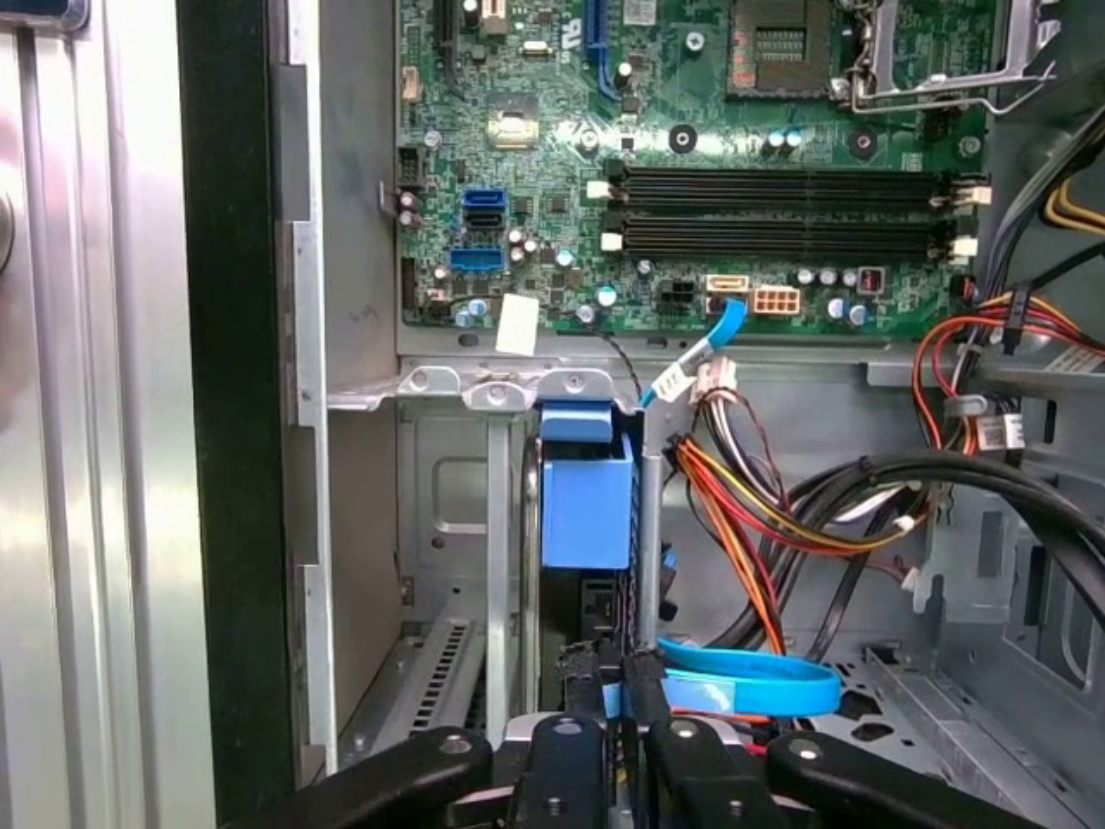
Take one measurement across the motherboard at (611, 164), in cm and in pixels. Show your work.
Real size ≈ 24.3 cm
Edge pixels: (398, 161), (981, 170)
Apparent size = sqrt((981 - 398)^2 + (170 - 161)^2) = 583 px
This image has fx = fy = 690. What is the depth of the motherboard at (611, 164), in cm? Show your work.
Distance = focal length * real size / apparent size = 690 * 24.3 / 583 = 28.8 cm
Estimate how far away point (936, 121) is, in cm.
27.7
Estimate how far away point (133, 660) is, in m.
0.34
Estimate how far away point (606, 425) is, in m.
0.15
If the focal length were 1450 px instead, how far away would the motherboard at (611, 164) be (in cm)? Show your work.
Distance = focal length * real size / apparent size = 1450 * 24.3 / 583 = 60.4 cm
